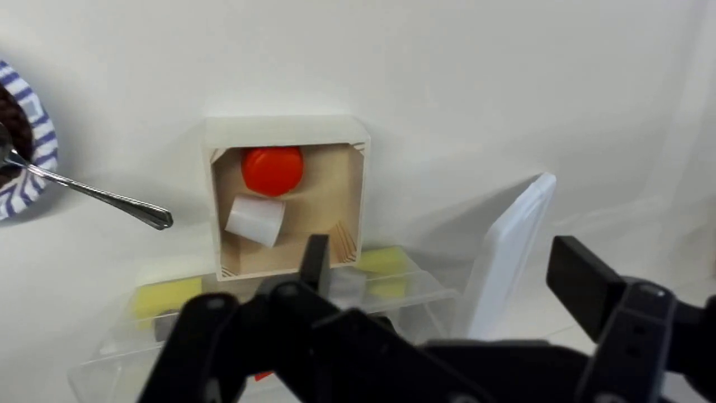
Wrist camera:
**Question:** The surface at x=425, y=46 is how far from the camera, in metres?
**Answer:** 0.373 m

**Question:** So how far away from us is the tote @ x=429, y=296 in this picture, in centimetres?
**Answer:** 37.6 cm

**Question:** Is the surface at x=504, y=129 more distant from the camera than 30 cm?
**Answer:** Yes

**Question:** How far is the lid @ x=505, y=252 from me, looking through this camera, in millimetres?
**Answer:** 399 mm

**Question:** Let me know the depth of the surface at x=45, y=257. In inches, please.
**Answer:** 14.9 in

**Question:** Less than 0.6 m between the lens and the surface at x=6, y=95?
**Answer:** Yes

